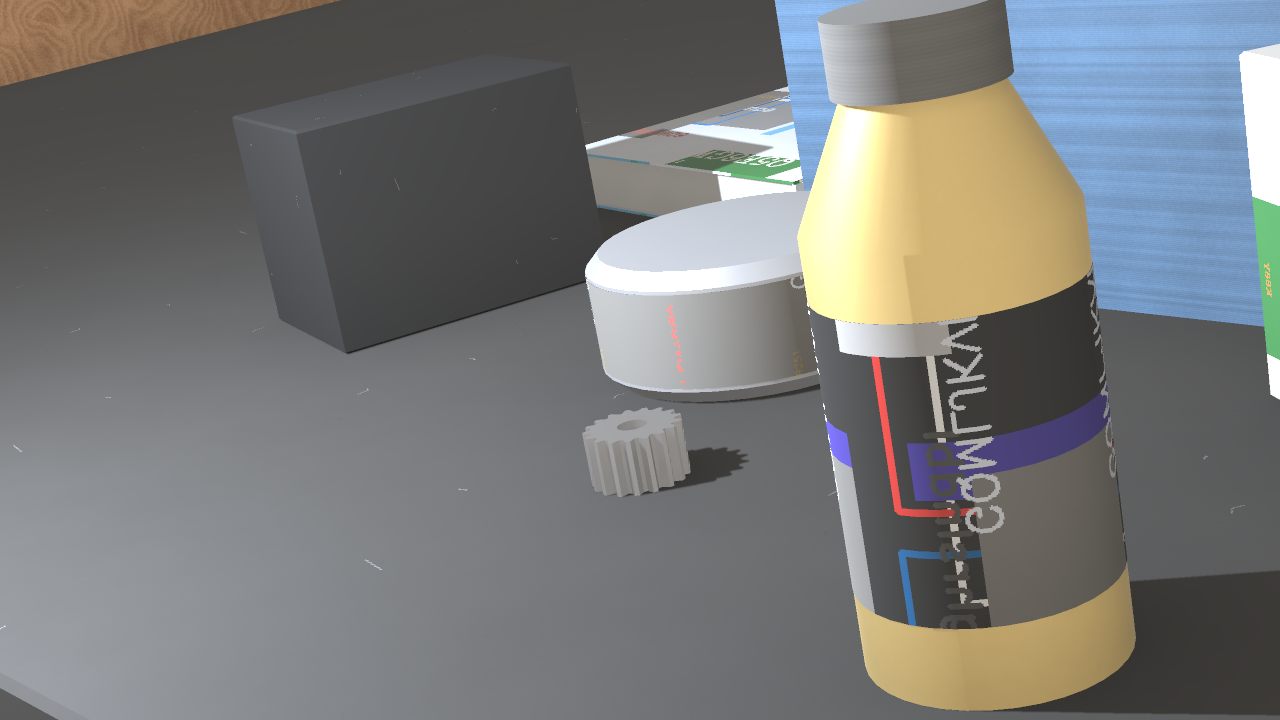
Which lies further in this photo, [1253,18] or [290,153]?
[290,153]

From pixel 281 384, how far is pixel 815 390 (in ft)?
0.587

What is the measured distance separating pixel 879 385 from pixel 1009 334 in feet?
0.073

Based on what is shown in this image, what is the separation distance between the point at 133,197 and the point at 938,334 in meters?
0.727

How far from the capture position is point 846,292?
1.065ft

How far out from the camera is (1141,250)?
0.521 m

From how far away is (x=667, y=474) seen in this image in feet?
1.526

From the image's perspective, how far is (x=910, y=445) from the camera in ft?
1.071

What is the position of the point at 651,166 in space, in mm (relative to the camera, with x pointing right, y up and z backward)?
(4, 70, -732)

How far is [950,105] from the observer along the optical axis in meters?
0.318

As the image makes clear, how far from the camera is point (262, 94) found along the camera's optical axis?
1265mm

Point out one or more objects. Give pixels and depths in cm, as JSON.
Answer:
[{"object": "bottle", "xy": [961, 368], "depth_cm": 32.0}, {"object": "can", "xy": [706, 302], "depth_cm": 50.8}]

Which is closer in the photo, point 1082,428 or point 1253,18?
point 1082,428

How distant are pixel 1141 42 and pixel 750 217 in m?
0.115

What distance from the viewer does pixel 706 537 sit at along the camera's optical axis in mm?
433

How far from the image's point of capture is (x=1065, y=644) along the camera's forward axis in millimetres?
335

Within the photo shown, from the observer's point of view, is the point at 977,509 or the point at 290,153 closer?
the point at 977,509

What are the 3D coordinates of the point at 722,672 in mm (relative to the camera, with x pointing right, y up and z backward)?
(15, -57, -369)
